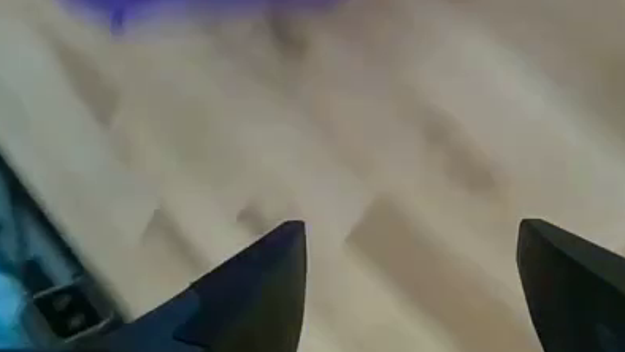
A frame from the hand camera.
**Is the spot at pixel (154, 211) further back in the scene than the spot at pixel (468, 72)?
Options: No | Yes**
Yes

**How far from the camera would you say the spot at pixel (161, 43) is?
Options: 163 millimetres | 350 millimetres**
350 millimetres

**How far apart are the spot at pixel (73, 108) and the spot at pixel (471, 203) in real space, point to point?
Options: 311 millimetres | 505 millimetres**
311 millimetres

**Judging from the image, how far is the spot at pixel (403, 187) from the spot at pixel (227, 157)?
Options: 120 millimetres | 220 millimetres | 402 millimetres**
120 millimetres

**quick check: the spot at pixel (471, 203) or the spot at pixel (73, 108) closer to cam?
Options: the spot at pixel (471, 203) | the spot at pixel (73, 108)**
the spot at pixel (471, 203)

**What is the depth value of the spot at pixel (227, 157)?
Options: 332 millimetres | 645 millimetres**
332 millimetres

